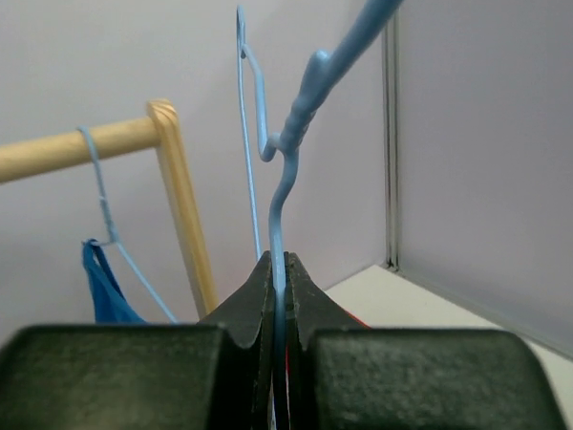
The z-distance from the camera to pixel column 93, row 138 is 31.6 cm.
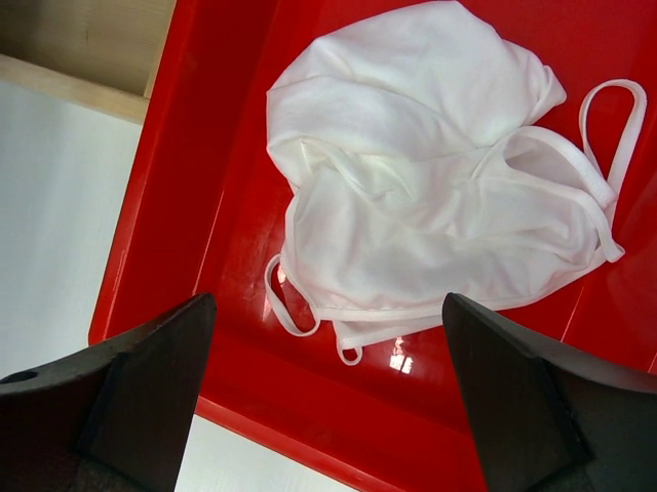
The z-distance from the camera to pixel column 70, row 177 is 33.5 cm.
